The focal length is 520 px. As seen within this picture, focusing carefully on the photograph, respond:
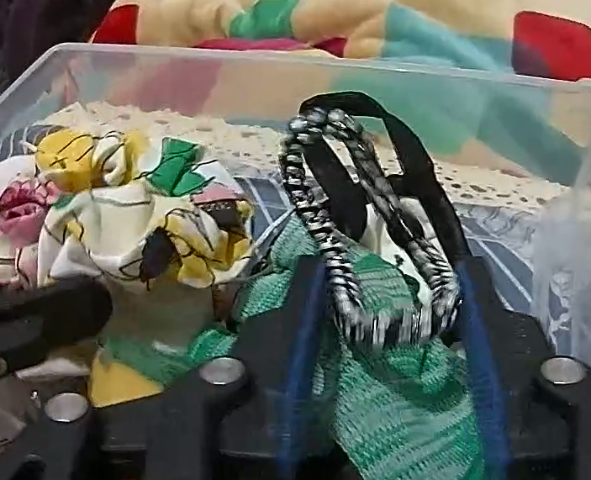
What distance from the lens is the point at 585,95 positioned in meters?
0.149

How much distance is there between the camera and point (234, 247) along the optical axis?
0.501ft

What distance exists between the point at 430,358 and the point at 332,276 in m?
0.030

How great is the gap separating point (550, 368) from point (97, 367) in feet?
0.359

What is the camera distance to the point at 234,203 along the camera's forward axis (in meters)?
0.155

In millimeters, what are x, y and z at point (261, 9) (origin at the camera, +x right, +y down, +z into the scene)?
(-43, -246, 524)

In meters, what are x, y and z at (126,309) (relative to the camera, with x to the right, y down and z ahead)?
(-0.048, 0.021, 0.140)

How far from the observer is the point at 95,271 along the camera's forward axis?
134 mm

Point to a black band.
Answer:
[402,155]

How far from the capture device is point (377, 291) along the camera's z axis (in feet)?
0.413

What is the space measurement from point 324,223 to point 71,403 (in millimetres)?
92

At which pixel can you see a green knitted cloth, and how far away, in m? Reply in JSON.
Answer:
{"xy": [410, 424], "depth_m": 0.104}

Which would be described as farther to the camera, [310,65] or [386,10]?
[386,10]

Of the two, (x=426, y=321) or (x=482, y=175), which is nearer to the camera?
(x=426, y=321)

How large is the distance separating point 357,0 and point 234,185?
36.9 centimetres

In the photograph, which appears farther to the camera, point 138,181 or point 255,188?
point 255,188

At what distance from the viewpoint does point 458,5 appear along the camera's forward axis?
442mm

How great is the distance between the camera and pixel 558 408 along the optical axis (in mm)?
71

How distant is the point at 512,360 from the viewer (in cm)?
8.3

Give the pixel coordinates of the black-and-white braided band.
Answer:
[333,230]
